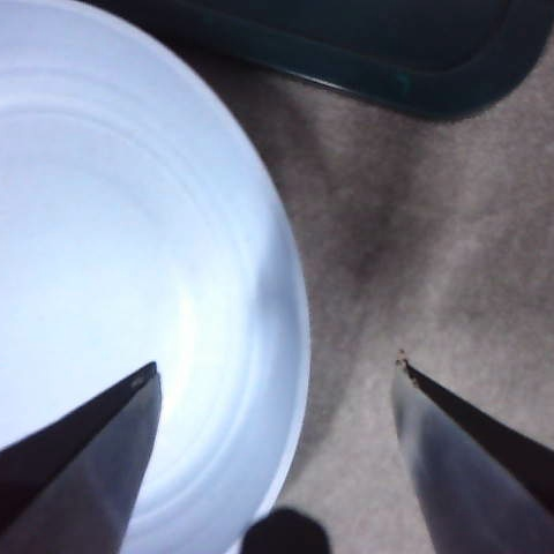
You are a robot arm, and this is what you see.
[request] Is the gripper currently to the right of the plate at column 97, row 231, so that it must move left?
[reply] Yes
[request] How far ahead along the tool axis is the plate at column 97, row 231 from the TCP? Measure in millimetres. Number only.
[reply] 66
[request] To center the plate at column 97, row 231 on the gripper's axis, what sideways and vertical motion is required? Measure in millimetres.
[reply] left 62 and up 22
